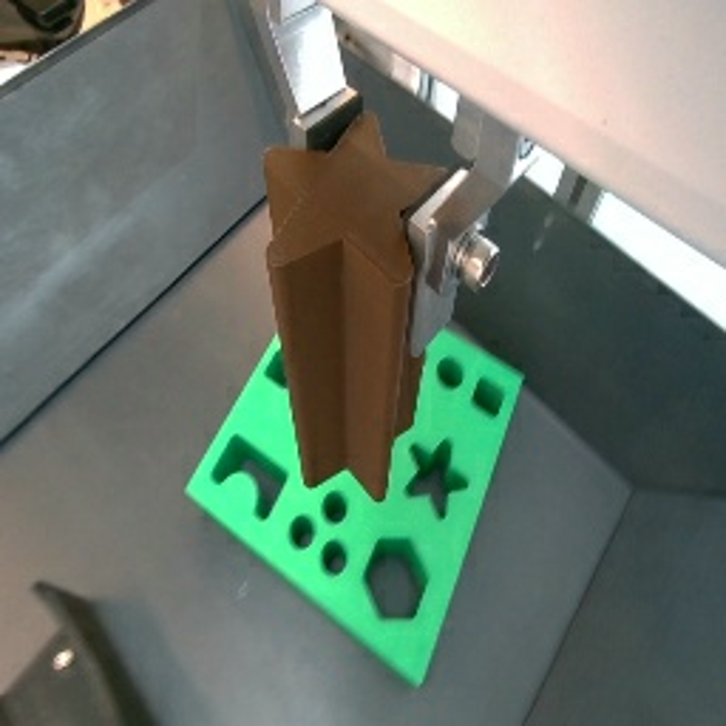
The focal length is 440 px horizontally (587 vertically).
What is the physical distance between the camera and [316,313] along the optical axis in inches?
4.75

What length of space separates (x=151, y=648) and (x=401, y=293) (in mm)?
393

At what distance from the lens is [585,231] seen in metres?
0.377

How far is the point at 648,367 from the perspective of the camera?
38.2 centimetres

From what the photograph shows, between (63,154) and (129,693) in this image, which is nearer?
(129,693)

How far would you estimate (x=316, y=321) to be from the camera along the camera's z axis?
12.2cm

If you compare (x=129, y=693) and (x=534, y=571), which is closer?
(x=129, y=693)

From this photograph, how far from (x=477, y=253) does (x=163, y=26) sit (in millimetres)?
551

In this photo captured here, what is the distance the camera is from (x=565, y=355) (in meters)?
0.433

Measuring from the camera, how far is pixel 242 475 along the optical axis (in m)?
0.393

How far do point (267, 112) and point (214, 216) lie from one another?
0.130 metres

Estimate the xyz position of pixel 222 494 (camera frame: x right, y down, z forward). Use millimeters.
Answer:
(-116, 87, 387)

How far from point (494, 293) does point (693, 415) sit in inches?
7.42

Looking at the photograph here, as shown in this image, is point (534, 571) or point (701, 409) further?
point (534, 571)

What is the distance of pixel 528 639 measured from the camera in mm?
387

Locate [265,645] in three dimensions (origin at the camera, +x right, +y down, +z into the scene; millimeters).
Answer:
(-79, 186, 387)

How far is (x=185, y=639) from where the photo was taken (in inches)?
15.28

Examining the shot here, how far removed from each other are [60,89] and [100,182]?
0.078 m

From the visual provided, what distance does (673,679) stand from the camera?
319 mm

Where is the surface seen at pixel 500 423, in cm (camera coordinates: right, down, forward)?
(13.6, 4.3, 41.1)

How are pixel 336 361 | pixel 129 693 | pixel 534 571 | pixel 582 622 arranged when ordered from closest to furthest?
1. pixel 336 361
2. pixel 129 693
3. pixel 582 622
4. pixel 534 571

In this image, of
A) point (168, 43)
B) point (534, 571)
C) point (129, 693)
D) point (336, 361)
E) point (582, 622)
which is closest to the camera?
point (336, 361)

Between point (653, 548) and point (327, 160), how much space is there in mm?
409
